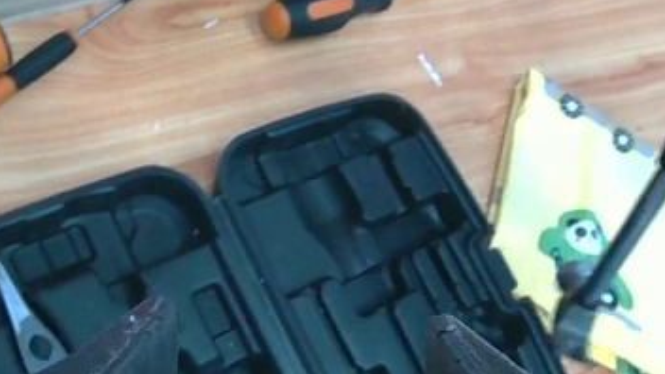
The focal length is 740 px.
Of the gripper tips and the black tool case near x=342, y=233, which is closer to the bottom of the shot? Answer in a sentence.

The gripper tips are nearer the bottom of the shot than the black tool case near x=342, y=233.

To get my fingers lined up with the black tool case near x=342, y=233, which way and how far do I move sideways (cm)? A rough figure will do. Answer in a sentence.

The left/right displacement of the black tool case near x=342, y=233 relative to the tool tip is 2 cm to the right.

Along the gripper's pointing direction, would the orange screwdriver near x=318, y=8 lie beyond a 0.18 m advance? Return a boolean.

True

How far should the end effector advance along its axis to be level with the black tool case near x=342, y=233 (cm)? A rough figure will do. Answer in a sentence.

The approach depth from the fingertips to the black tool case near x=342, y=233 is about 19 cm.

